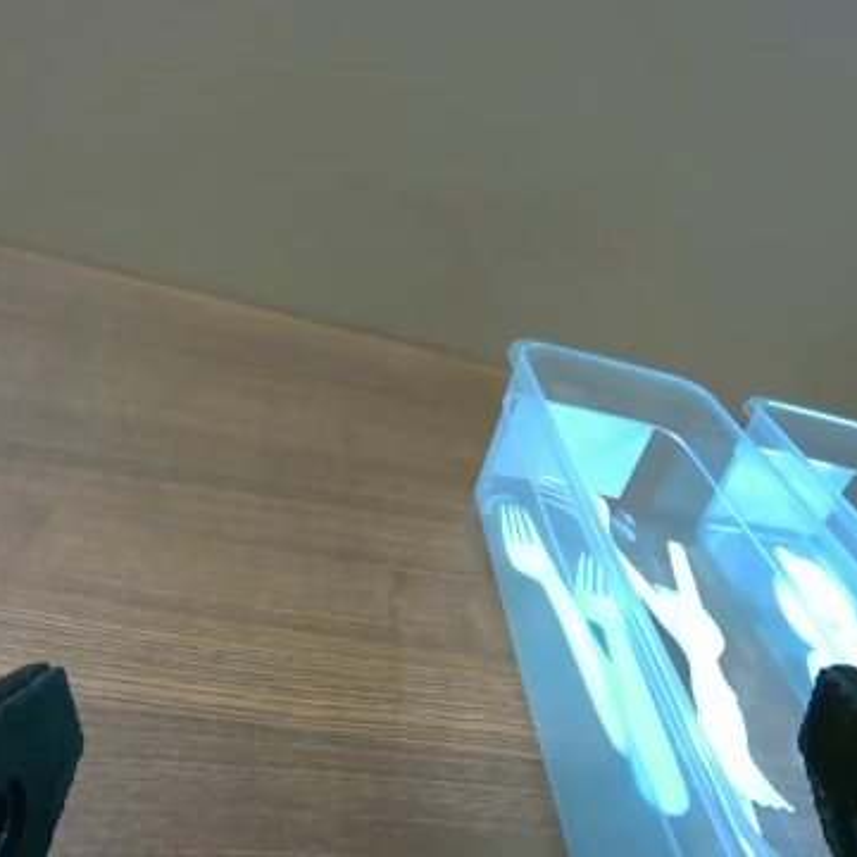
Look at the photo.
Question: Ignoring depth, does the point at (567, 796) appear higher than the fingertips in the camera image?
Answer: No.

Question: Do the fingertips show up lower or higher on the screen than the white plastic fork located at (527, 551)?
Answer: The fingertips are lower in the image.

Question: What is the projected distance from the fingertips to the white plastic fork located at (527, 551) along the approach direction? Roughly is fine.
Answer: About 0.24 m.

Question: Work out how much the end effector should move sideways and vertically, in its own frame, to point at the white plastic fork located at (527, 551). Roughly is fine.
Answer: The in-plane displacement from the gripper axis to the white plastic fork located at (527, 551) amounts to 0.04 m to the right and 0.15 m down.

